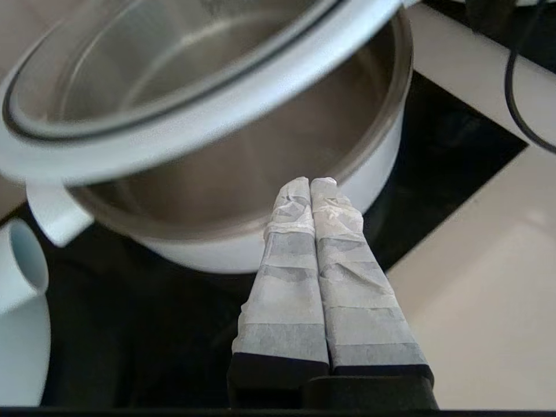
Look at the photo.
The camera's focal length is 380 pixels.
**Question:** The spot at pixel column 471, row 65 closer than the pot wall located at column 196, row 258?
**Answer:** No

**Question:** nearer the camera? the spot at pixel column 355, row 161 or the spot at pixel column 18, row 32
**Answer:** The spot at pixel column 355, row 161 is closer to the camera.

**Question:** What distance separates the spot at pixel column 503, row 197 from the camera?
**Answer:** The depth is 35.1 cm.

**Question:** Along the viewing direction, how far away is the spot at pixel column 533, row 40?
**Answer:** Estimated at 40.9 cm.

